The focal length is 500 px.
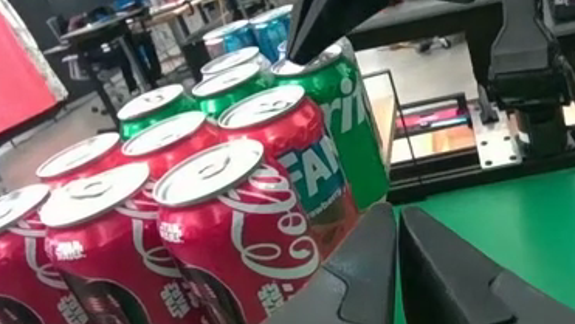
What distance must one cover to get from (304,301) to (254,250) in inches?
6.20

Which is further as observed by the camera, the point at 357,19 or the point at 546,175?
the point at 546,175

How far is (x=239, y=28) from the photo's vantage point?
515 mm

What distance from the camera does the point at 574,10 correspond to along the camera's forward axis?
779 mm

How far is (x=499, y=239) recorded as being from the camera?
514 millimetres

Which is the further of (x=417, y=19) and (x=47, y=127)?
(x=47, y=127)

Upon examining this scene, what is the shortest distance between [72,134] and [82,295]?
491.7 cm

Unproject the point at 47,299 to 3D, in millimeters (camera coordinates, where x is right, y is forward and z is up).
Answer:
(-121, 275, -70)

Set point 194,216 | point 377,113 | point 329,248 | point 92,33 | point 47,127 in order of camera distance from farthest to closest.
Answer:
point 47,127 > point 92,33 > point 377,113 > point 329,248 > point 194,216

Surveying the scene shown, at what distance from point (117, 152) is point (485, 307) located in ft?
0.974

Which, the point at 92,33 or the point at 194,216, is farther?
the point at 92,33

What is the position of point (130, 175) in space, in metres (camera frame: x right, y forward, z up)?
(-0.078, 0.265, -0.007)

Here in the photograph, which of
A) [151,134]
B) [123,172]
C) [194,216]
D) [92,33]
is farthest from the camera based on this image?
[92,33]

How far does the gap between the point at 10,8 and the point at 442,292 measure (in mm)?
5679

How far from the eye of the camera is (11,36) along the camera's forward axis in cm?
494.9

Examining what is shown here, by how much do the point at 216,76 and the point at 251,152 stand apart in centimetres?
18.3

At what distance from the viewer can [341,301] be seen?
0.213 ft

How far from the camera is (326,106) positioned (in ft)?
1.093

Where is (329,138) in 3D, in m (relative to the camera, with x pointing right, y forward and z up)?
(0.025, 0.295, 0.014)

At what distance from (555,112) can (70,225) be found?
1.741ft

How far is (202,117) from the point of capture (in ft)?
1.045

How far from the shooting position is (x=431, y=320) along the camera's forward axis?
0.250ft

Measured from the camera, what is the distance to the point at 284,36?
499mm
